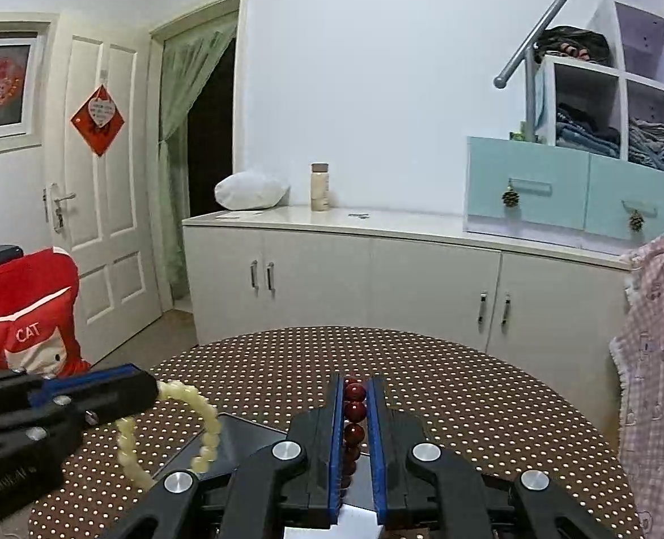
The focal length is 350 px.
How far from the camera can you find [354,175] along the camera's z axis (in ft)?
4.73

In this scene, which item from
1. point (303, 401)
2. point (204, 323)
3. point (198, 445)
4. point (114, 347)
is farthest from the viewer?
point (114, 347)

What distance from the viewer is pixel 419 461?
0.238 ft

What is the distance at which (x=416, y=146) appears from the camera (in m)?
1.31

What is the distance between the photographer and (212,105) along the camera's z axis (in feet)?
6.77

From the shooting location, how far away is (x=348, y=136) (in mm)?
1409

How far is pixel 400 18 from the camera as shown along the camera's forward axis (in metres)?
1.18

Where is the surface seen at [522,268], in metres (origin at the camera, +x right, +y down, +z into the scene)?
(0.505, -0.012, 0.837)

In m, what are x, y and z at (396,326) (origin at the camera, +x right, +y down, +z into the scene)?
(0.192, 0.171, 1.028)

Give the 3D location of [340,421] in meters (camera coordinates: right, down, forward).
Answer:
(0.002, 0.041, 0.089)

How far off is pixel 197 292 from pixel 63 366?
65.3 centimetres

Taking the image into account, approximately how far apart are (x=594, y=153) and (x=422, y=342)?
82.1 cm

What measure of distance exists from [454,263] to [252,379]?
0.69 meters

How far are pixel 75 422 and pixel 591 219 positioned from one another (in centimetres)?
111.4

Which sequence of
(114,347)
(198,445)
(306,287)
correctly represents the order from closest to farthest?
(198,445)
(306,287)
(114,347)

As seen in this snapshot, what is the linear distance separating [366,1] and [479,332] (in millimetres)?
1420

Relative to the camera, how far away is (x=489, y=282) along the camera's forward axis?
0.89m

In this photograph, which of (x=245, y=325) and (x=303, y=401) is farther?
(x=245, y=325)

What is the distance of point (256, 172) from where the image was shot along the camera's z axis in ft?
4.80

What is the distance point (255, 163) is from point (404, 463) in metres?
1.71

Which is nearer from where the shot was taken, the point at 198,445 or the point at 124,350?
the point at 198,445

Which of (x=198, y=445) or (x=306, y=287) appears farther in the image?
(x=306, y=287)

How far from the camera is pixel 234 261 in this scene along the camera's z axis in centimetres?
121.8
